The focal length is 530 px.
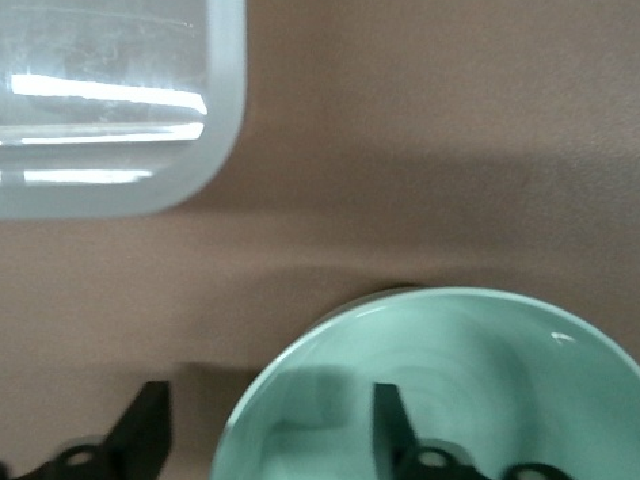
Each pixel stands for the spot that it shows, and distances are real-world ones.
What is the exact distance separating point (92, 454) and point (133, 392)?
0.06m

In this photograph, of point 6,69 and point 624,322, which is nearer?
point 6,69

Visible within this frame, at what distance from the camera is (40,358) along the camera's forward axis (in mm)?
164

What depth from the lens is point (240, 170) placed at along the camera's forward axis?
6.24 inches

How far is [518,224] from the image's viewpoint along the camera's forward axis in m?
0.17

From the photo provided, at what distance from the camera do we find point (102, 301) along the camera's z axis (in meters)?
0.16

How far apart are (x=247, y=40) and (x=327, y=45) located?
2.4 centimetres

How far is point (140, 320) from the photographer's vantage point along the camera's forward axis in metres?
0.16

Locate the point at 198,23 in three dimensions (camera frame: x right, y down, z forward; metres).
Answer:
(-0.036, -0.063, 0.151)

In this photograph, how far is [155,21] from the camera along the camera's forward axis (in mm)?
150

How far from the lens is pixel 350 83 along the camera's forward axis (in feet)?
0.51

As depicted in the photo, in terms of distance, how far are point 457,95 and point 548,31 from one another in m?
0.03

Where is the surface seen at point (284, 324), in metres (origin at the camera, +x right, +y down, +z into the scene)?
(-0.012, 0.027, 0.167)

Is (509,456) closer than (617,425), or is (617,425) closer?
(617,425)

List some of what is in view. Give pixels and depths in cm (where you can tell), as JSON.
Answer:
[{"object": "clear box", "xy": [221, 61]}, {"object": "mint-green bowl", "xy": [515, 399], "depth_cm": 17.2}]

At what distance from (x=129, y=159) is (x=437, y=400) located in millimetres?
123

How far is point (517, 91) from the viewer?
160 mm
